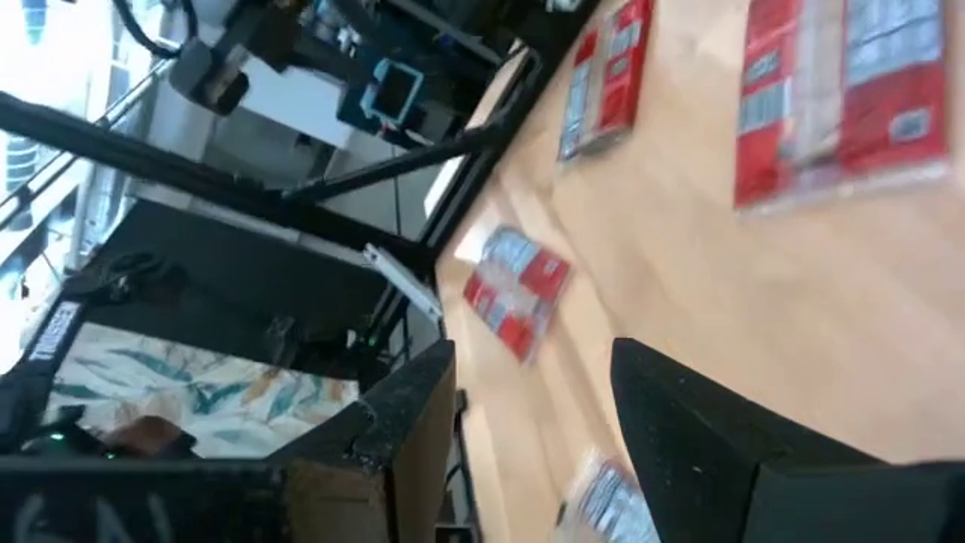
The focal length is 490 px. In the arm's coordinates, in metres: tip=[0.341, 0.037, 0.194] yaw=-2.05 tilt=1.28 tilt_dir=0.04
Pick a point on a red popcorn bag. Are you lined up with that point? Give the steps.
Red popcorn bag: at (842, 125)
Spot straight below the gripper: (950, 474)
Offset right in the image ≈ 0.036 m (measured parallel to the ground, though from here the point appears left of the landing spot)
Offset up in the image ≈ 0.169 m
Image right, in the arm's axes = (cos(yaw), sin(yaw)) = (cos(-2.05), sin(-2.05)) = (-0.461, -0.887)
Image up, in the arm's axes = (-sin(yaw), cos(yaw)) = (0.887, -0.461)
Move = offset right × image right + offset up × image up = 0.036 × (-0.461, -0.887) + 0.169 × (0.887, -0.461) = (0.133, -0.110) m
Target = tip + move = (0.341, 0.037) + (0.133, -0.110) = (0.474, -0.073) m
Distance to move = √(0.133² + (-0.110)²) = 0.173 m
Lined up (within 0.02 m)? 0.173 ≥ 0.02, so no
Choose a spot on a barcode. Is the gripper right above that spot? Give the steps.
Barcode: at (765, 106)
Spot straight below the gripper: (950, 474)
Offset right in the image ≈ 0.011 m (measured parallel to the ground, though from here the point appears left of the landing spot)
Offset up in the image ≈ 0.215 m
Image right, in the arm's axes = (cos(yaw), sin(yaw)) = (cos(-2.05), sin(-2.05)) = (-0.461, -0.887)
Image up, in the arm's axes = (-sin(yaw), cos(yaw)) = (0.887, -0.461)
Move = offset right × image right + offset up × image up = 0.011 × (-0.461, -0.887) + 0.215 × (0.887, -0.461) = (0.186, -0.109) m
Target = tip + move = (0.341, 0.037) + (0.186, -0.109) = (0.527, -0.072) m
Distance to move = √(0.186² + (-0.109)²) = 0.216 m
Lined up (within 0.02 m)? 0.216 ≥ 0.02, so no
